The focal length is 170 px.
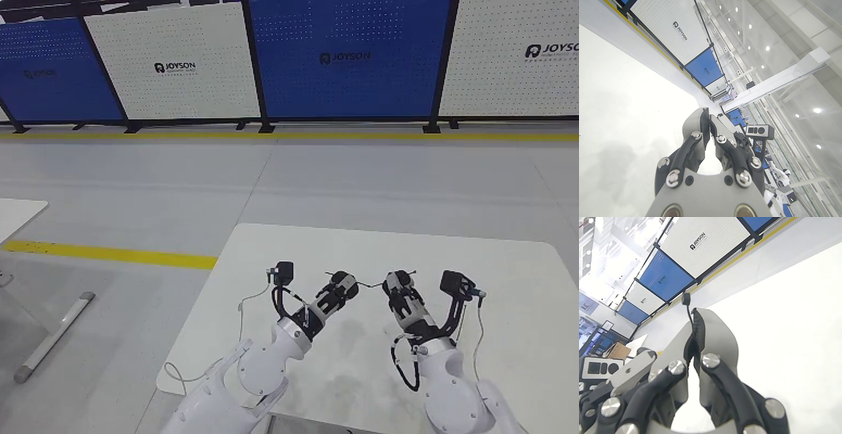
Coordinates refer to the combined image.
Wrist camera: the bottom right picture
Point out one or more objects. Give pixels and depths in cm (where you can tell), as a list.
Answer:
- table (828, 293): 31.1 cm
- zip tie (686, 299)

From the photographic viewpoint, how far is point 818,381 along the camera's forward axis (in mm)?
249

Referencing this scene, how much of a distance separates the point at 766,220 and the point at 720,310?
1618 mm

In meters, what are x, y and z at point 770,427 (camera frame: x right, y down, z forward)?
(0.023, 0.040, 0.067)

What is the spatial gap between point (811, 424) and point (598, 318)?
4.789 m

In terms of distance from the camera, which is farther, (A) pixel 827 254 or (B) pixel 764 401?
(A) pixel 827 254

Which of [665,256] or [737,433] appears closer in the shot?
[737,433]

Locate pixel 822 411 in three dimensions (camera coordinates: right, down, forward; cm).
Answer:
(14.8, 11.3, 22.8)

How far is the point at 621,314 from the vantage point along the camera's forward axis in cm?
442.5

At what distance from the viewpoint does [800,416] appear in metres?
0.244

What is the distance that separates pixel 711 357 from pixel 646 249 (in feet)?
20.382

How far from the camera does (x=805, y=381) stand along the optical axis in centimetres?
26.2

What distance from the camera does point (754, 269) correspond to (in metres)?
1.671

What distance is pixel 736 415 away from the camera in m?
0.067

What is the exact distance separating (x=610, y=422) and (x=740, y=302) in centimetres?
47.8

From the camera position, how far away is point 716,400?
3.35 inches

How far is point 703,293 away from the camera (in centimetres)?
242.7

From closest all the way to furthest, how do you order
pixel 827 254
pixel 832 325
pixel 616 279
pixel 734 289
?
pixel 832 325 → pixel 827 254 → pixel 734 289 → pixel 616 279
